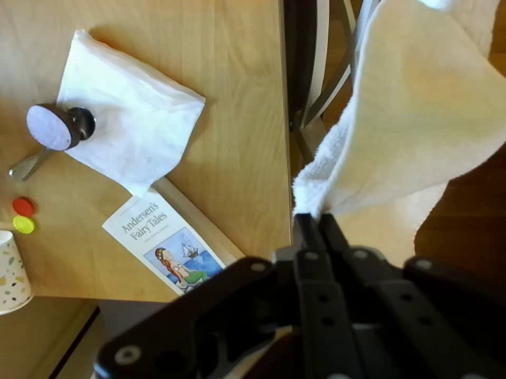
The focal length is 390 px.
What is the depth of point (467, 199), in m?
1.274
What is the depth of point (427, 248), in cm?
138.4
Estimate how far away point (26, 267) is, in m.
0.659
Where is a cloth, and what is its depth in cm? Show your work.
Location: (145, 108)
Edges: (60, 86), (183, 152)
Span in pixels = sqrt((183 - 60)**2 + (152 - 86)**2) = 140 px
Actual span ~ 17.3 cm
Distance = focal length * actual span / span in pixels = 390 * 17.3 / 140 = 48.2 cm
